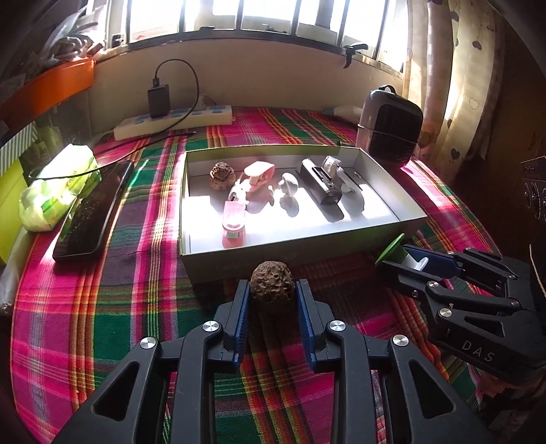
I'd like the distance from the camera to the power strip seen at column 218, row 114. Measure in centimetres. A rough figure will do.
35 cm
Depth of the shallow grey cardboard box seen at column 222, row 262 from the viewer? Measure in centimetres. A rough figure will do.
14 cm
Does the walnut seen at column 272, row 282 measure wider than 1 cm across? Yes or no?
yes
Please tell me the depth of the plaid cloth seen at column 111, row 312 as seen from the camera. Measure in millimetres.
119 mm
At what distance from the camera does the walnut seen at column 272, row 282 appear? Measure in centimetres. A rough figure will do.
11 cm
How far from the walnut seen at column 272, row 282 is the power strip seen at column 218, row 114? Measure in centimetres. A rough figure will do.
37 cm
